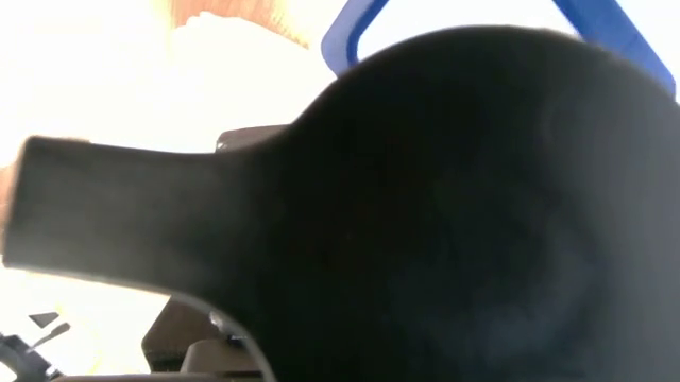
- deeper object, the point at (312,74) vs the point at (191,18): point at (191,18)
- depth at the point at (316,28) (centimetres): 21
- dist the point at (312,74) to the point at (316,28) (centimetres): 3
